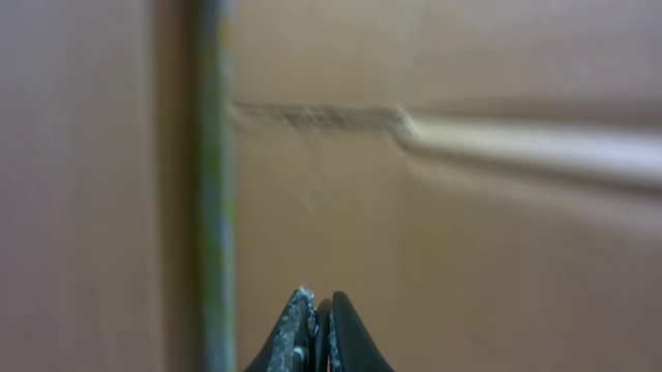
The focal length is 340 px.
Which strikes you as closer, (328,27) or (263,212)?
(328,27)

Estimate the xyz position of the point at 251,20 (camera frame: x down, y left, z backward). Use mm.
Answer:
(-126, 59, -257)

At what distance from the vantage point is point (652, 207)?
8.9 cm

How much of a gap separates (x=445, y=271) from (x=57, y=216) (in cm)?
29.4

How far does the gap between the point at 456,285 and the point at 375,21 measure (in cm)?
12.5

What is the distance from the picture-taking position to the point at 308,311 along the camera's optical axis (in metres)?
0.077

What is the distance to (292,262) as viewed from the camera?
9.45 inches

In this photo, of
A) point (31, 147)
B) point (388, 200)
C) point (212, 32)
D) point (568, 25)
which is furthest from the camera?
point (212, 32)

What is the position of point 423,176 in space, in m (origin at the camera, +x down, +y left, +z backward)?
(-0.004, -0.041, -0.145)

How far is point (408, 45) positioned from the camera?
146 millimetres

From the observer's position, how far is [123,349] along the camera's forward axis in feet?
1.036

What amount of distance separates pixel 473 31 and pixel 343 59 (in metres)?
0.073

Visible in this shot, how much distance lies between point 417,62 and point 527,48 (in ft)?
0.144

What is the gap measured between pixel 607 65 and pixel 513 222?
5.4 centimetres

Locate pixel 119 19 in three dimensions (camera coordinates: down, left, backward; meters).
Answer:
(-0.132, 0.166, -0.265)

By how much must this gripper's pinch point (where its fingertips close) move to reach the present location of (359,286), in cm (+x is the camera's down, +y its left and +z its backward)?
(2.1, -1.7, -9.0)

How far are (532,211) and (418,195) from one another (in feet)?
0.152

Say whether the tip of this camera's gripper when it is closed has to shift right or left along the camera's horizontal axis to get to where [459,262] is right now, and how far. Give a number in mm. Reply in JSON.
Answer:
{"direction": "right", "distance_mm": 53}

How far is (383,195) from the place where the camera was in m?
0.165

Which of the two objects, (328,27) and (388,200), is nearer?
(388,200)

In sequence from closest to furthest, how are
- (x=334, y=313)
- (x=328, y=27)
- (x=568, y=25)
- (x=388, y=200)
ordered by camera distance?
(x=334, y=313) → (x=568, y=25) → (x=388, y=200) → (x=328, y=27)

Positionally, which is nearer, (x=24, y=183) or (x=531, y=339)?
(x=531, y=339)

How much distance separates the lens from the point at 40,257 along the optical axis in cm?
26.5

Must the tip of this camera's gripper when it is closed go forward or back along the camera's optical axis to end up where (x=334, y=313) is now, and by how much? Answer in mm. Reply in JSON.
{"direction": "back", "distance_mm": 17}

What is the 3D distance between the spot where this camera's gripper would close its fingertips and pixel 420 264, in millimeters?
70

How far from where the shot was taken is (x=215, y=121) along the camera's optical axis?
321mm

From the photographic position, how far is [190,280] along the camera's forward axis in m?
0.348
